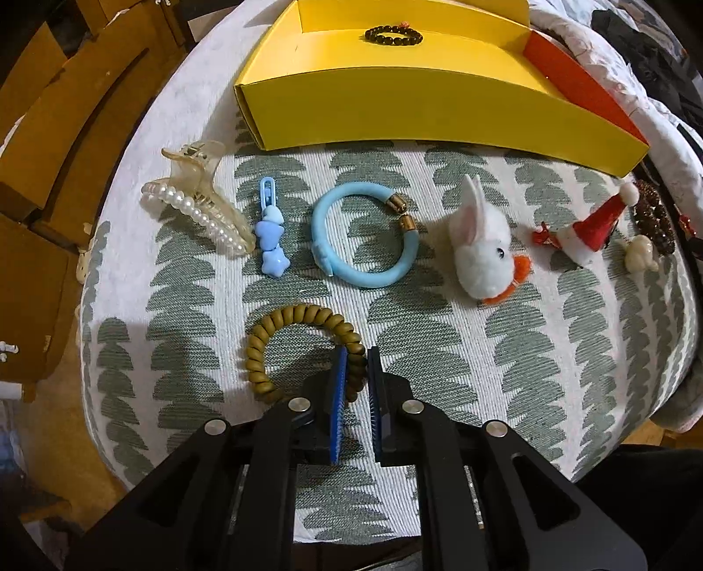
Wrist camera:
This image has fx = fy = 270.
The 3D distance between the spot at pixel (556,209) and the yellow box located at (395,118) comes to 5 inches.
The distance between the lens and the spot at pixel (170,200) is 5 inches.
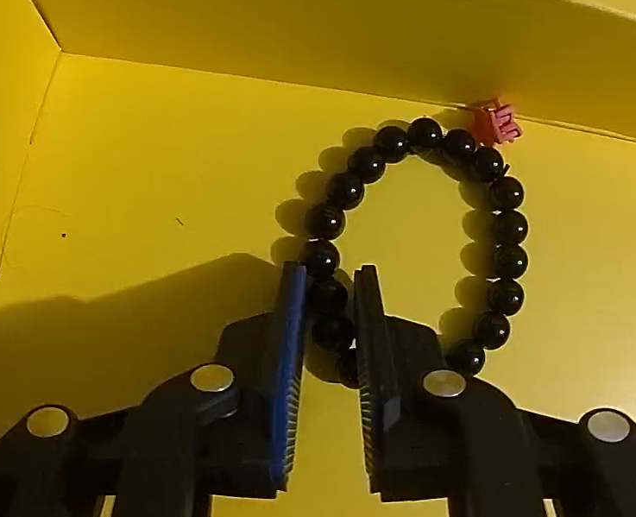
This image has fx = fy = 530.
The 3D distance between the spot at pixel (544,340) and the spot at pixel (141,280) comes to 4 inches.
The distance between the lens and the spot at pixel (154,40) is 5 inches.
